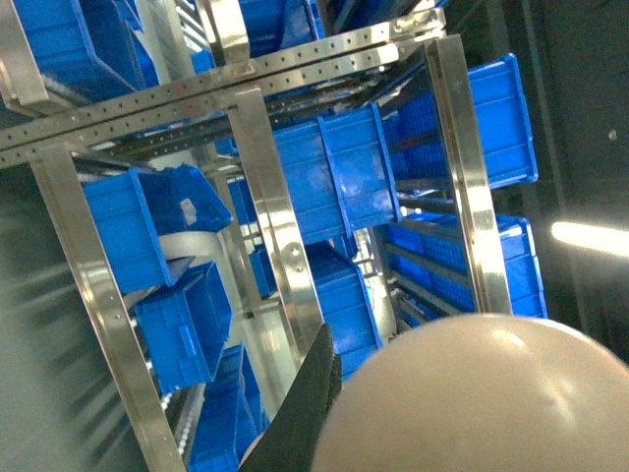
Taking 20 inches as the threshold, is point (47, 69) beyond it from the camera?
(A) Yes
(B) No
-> A
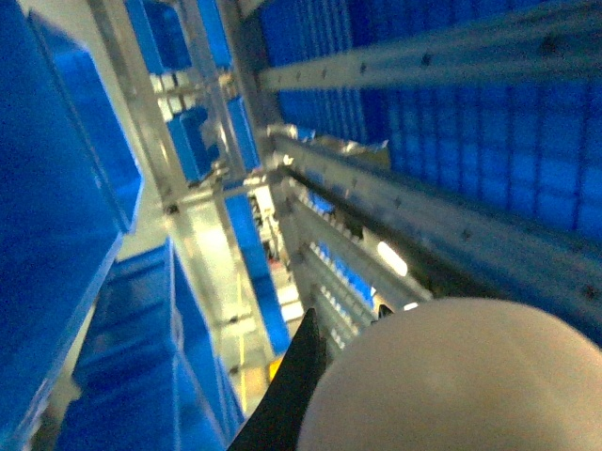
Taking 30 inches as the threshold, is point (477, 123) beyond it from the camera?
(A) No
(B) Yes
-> A
